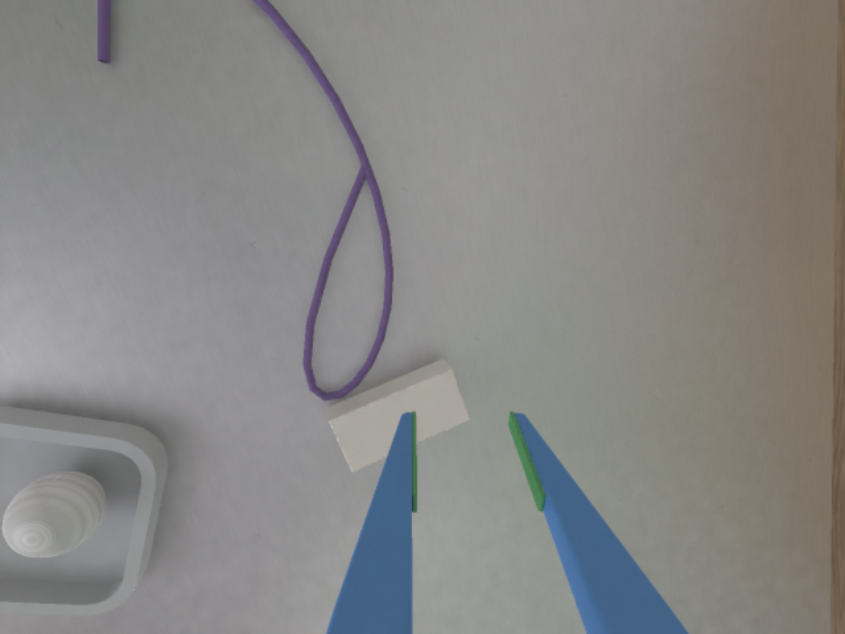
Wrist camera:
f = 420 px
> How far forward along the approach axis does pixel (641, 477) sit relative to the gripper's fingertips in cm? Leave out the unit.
15.9
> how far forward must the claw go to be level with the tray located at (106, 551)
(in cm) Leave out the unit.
8.4
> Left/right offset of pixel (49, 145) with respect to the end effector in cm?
left: 20.3
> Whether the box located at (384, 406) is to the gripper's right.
No
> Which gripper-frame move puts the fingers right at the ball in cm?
left: 19.9 / down: 9.6 / forward: 5.7
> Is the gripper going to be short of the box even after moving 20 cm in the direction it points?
No
